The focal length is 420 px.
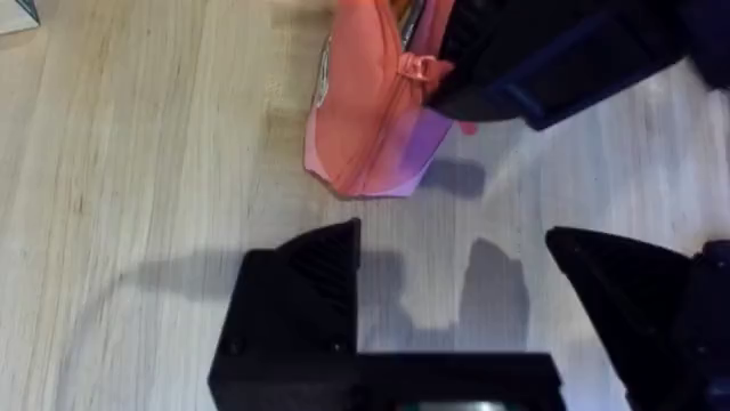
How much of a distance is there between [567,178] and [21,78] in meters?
0.374

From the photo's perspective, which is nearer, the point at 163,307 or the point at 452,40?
the point at 452,40

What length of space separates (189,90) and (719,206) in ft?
1.321

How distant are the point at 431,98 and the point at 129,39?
0.695 ft

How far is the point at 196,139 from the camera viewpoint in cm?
27.0

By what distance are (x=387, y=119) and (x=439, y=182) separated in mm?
88

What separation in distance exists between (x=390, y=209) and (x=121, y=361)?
18.5 cm

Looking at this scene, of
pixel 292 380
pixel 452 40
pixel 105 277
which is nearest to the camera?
pixel 292 380

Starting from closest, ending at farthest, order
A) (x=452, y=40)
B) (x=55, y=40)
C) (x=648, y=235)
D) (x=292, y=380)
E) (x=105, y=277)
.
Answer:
(x=292, y=380)
(x=452, y=40)
(x=105, y=277)
(x=55, y=40)
(x=648, y=235)

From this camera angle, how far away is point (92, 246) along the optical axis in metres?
0.248

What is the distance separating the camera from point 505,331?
27.7 cm

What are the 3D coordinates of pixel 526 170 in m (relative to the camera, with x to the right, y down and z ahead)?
(0.120, -0.029, 0.304)

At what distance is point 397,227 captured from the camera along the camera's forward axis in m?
0.280

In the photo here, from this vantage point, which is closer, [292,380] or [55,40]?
[292,380]

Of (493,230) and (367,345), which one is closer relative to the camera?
(367,345)

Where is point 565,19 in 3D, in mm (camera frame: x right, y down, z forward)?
(60, -56, 122)

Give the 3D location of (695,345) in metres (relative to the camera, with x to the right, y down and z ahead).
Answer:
(0.102, 0.041, 0.127)

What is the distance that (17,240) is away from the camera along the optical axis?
24.3cm

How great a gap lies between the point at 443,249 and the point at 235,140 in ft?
0.513

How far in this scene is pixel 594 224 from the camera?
0.304 m

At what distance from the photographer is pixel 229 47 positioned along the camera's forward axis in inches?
11.25

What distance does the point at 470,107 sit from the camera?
0.546 ft

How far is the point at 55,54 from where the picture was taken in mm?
267
